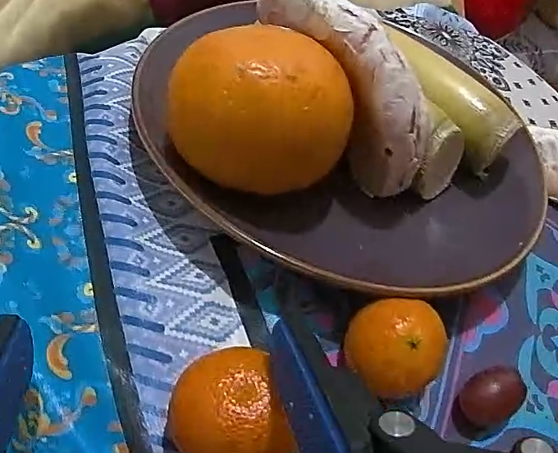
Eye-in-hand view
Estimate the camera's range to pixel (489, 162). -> about 20.7 centimetres
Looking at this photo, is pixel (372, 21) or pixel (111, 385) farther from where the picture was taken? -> pixel (372, 21)
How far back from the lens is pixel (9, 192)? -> about 16.5 centimetres
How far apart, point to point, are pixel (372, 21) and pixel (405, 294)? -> about 9.5 centimetres
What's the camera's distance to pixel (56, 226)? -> about 16.7 centimetres
